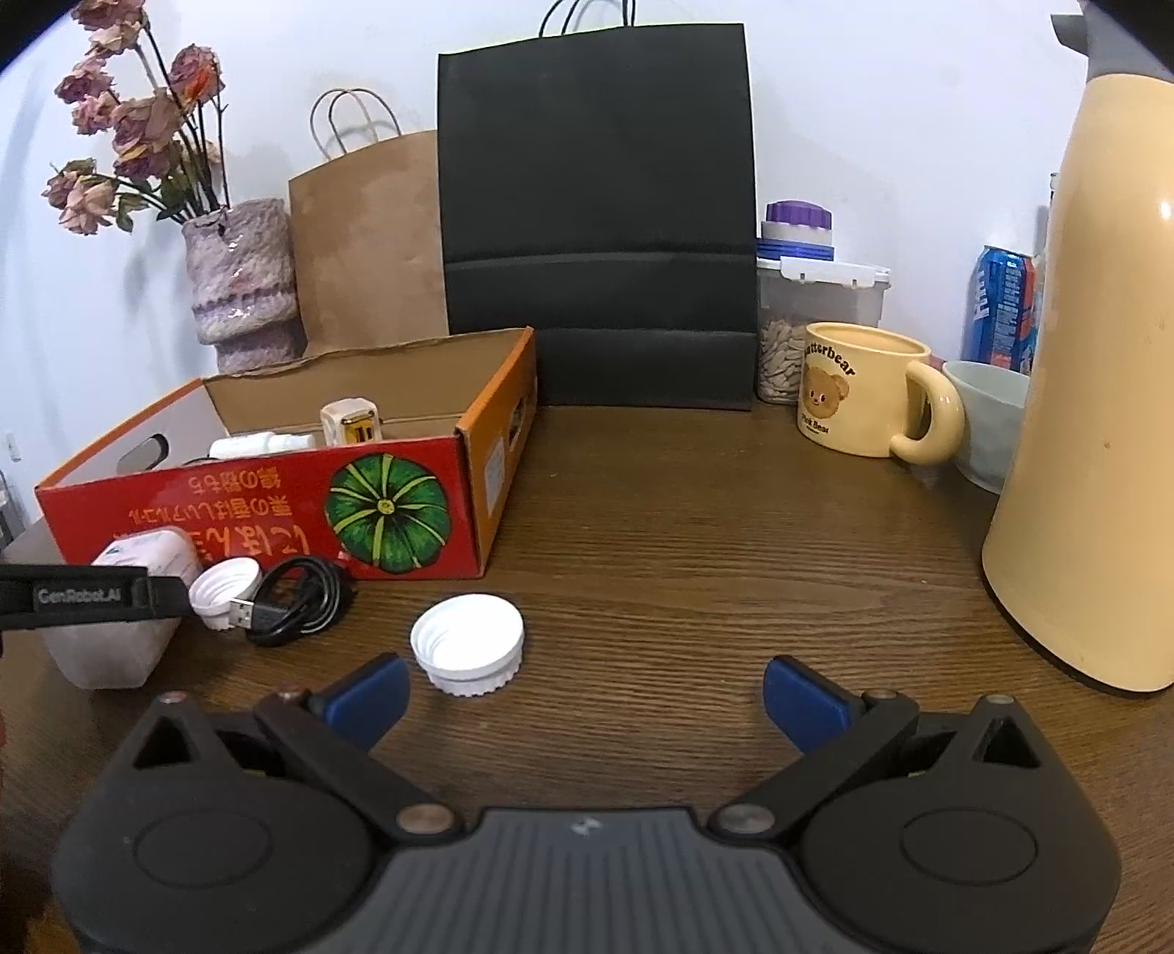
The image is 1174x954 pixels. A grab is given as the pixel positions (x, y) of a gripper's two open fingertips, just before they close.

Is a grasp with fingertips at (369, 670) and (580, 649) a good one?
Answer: Yes

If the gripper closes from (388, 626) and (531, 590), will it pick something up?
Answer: No

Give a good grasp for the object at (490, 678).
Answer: [[392, 672], [551, 634]]

